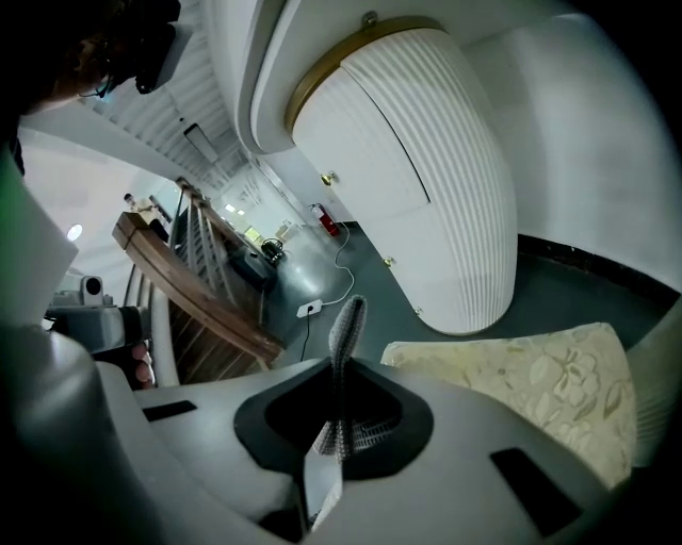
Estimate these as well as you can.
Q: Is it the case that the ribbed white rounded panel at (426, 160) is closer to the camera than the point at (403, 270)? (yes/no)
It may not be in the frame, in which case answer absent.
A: Yes.
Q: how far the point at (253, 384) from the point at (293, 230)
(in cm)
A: Measured point to point, the point at (253, 384) and the point at (293, 230) are 450.5cm apart.
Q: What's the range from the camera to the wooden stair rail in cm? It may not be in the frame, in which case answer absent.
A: The scene depth at the wooden stair rail is 69.0cm.
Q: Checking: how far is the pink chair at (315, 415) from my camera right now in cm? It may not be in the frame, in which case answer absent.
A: absent
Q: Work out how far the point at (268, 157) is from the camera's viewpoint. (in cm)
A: The camera is separated from the point at (268, 157) by 198.9cm.
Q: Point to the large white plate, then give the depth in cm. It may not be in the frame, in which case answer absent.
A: absent
